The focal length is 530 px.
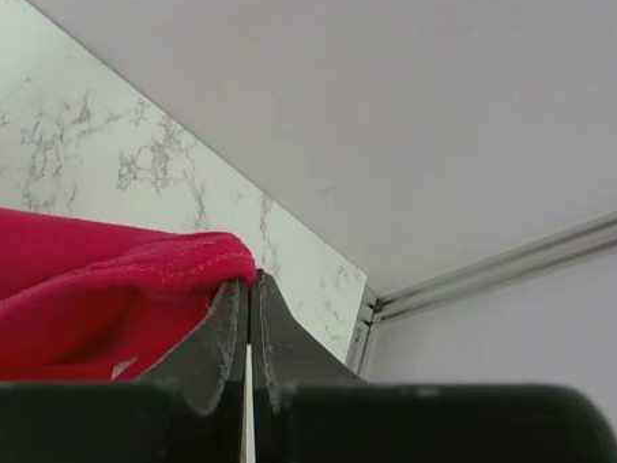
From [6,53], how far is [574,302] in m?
0.68

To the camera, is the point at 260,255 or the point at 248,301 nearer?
the point at 248,301

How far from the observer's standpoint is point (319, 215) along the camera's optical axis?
2.423 feet

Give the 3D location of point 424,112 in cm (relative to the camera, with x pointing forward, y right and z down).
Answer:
(57.3, 12.1, -12.6)

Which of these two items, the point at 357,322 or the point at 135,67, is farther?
the point at 357,322

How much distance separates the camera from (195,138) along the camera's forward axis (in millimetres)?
685

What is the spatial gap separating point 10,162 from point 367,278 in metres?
0.51

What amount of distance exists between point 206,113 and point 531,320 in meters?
0.45

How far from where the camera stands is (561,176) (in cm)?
58.6

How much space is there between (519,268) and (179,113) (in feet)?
1.52

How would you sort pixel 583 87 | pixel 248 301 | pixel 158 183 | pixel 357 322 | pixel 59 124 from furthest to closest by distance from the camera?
pixel 357 322 > pixel 158 183 > pixel 59 124 > pixel 583 87 > pixel 248 301

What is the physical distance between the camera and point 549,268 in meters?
0.65

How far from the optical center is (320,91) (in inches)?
23.13

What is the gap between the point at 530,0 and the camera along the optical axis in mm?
463

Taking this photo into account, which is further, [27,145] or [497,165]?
[497,165]

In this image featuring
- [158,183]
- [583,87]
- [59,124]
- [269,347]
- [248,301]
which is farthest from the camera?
[158,183]

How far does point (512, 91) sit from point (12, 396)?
56.1 centimetres

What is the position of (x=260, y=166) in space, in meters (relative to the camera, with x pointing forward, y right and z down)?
(0.699, -0.064, -0.085)

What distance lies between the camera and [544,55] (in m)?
0.49

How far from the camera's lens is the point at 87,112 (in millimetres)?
594

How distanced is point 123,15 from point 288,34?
0.20 meters

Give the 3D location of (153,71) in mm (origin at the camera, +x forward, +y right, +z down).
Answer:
(626, -189, -195)

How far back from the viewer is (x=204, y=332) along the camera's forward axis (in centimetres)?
9.9
